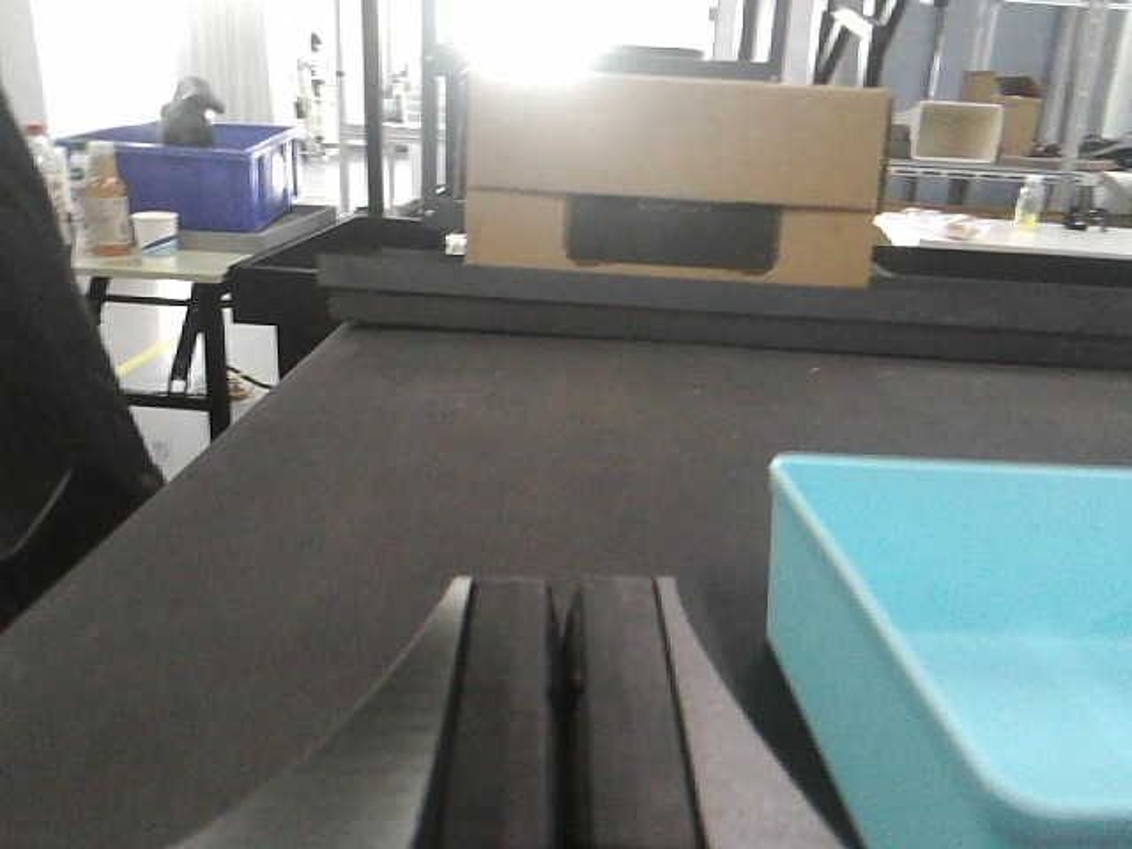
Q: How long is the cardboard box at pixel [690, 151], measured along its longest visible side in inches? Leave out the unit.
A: 18
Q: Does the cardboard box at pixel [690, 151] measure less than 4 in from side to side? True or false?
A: false
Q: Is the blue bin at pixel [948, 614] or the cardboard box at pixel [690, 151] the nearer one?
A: blue bin
